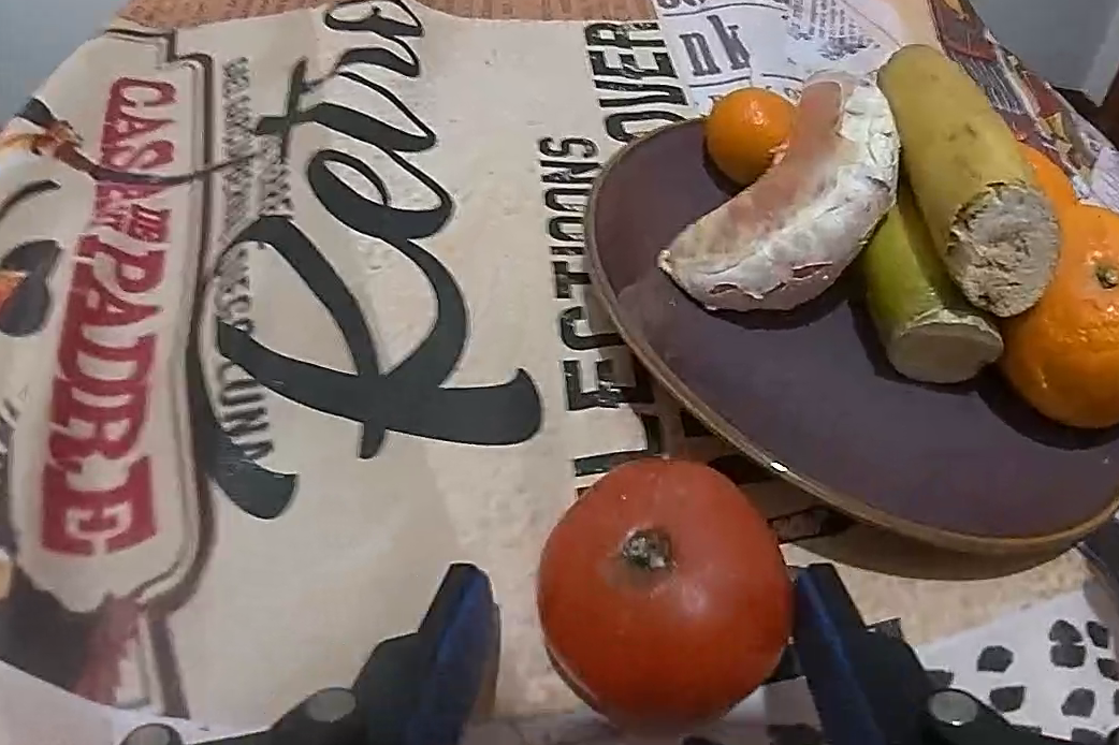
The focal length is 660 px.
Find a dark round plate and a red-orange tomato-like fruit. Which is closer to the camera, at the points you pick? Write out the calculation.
Dark round plate: at (950, 466), depth ≈ 16.3 cm
Red-orange tomato-like fruit: at (664, 592), depth ≈ 10.3 cm
Compare the depths: 10.3 < 16.3
Closer to the camera: red-orange tomato-like fruit
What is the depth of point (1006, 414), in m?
0.179
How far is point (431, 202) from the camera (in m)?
0.211
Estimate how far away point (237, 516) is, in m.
0.136
